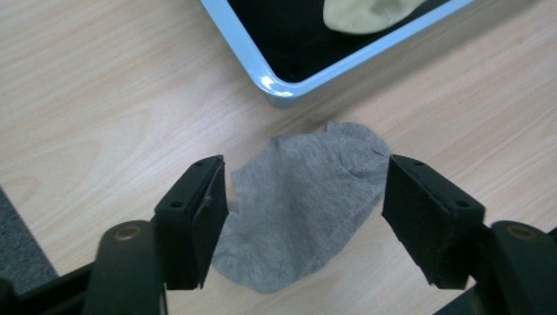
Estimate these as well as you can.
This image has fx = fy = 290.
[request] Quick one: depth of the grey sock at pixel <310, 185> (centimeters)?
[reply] 20.8 centimeters
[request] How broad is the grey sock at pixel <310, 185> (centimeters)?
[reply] 9.4 centimeters
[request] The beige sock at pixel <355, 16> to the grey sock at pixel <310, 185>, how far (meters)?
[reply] 0.126 meters
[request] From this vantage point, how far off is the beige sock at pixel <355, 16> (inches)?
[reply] 8.0 inches
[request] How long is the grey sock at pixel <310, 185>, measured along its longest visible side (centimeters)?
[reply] 15.6 centimeters
